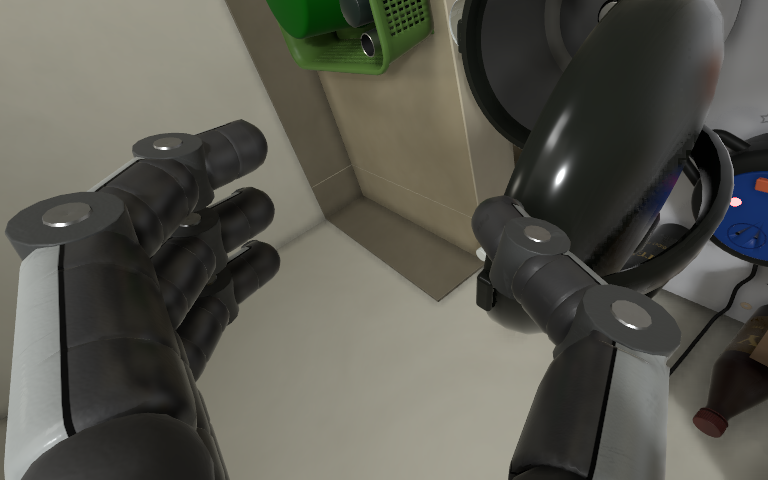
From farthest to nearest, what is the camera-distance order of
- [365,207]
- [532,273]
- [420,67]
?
[365,207] > [420,67] > [532,273]

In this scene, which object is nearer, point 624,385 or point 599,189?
point 624,385

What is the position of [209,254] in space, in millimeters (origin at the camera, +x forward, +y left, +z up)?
(106, 48, -4)

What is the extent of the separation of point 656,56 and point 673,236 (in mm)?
582

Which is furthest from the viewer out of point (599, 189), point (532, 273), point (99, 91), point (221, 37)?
point (221, 37)

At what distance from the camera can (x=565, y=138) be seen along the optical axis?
0.666ft

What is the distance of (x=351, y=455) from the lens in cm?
69.9

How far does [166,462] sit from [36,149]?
1.18 meters

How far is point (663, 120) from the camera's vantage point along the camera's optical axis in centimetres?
20.8

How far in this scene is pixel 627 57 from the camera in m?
0.20

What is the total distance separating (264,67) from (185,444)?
1.20 metres

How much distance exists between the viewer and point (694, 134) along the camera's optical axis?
0.860 feet

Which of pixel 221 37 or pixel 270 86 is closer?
pixel 221 37

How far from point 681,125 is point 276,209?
1175 millimetres

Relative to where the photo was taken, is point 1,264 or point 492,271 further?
point 1,264

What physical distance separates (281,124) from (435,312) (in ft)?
2.43

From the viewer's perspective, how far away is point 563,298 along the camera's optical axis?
9.7 centimetres

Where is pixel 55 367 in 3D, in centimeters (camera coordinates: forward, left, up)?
(4.4, 3.8, -1.5)

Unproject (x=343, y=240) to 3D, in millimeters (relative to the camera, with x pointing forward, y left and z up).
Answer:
(1252, 133, -2)

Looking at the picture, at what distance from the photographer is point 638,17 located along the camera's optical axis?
205 millimetres

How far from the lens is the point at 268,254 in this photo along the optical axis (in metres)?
0.14

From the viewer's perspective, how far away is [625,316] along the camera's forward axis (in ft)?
0.29

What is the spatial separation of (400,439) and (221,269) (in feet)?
2.25
